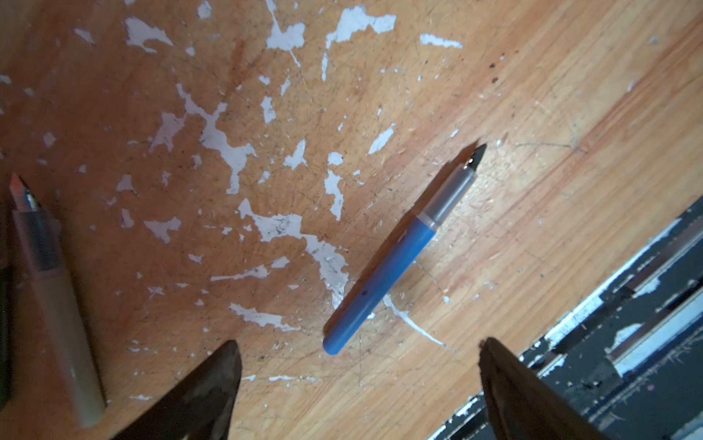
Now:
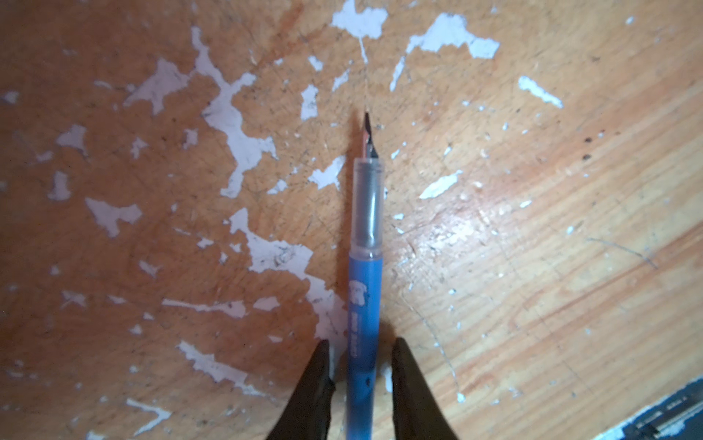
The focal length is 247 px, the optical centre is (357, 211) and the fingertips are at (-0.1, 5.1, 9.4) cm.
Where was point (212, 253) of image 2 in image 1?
[233, 236]
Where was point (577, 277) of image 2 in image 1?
[516, 179]
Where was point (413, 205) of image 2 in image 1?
[365, 160]
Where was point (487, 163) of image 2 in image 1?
[413, 111]
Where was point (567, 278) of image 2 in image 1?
[508, 183]
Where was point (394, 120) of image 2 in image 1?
[332, 102]
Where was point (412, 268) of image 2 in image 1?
[378, 208]
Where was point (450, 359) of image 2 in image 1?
[429, 271]
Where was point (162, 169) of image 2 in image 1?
[184, 188]
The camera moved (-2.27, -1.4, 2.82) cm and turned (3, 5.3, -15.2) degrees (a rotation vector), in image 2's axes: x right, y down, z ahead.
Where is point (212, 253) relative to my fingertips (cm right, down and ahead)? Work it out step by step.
Match in image 1: (233, 236)
Lens distortion: small
Corrected for the turn = (233, 236) rotated by (-3, -5.3, 15.2) degrees = (199, 212)
Shift in y = 212 - 253 = -41 px
Pixels from centre = 212 - 211 = 1 px
Depth = (focal length * move down - pixels from centre * move ahead) / shift = (247 * (-1.4) - 1 * 2.82) / (-41) = (-345.8 - 2.82) / (-41) = -348.62 / (-41) = 8.5 cm
Right of the camera = (x - centre x) * depth / focal length = (212 - 357) * 8.5 / 247 = -5.0 cm
Down from the camera = (y - centre y) * depth / focal length = (253 - 211) * 8.5 / 247 = 1.4 cm
Offset = (right, down, depth) - fingertips = (-5.0, 1.4, 8.5) - (-0.1, 5.1, 9.4) = (-4.9, -3.7, -0.9) cm
Would the fingertips close on that exact spot? no
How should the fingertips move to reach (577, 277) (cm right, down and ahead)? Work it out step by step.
Match in image 1: (516, 179)
Lens distortion: small
Corrected for the turn = (516, 179) rotated by (-3, -5.3, 15.2) degrees = (486, 231)
Shift in x = 486 - 577 = -91 px
Pixels from centre = 486 - 357 = 129 px
Depth = (focal length * move right - pixels from centre * move ahead) / shift = (247 * (-2.27) - 129 * 2.82) / (-91) = (-560.69 - 363.78) / (-91) = -924.47 / (-91) = 10.2 cm
Right of the camera = (x - centre x) * depth / focal length = (577 - 357) * 10.2 / 247 = 9.1 cm
Down from the camera = (y - centre y) * depth / focal length = (277 - 211) * 10.2 / 247 = 2.7 cm
Offset = (right, down, depth) - fingertips = (9.1, 2.7, 10.2) - (-0.1, 5.1, 9.4) = (9.2, -2.4, 0.8) cm
Would the fingertips close on that exact spot? no
